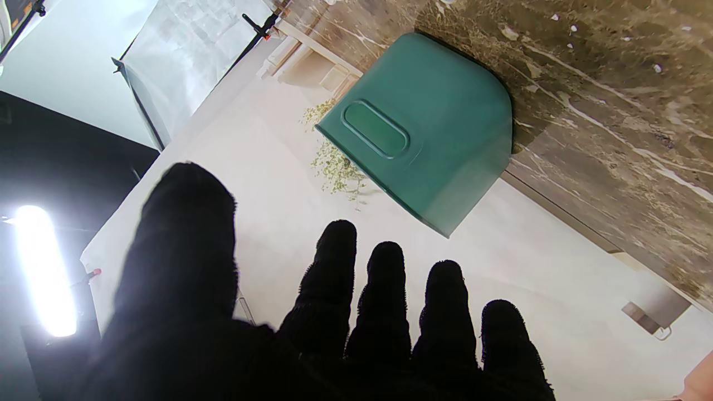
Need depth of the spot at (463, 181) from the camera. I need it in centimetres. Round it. 32 cm
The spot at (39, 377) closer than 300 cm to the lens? yes
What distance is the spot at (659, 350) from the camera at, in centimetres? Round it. 43 cm
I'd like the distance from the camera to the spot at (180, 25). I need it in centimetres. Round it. 198 cm
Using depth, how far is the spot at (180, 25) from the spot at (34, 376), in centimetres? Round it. 206 cm
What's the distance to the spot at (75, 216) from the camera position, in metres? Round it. 2.77 m
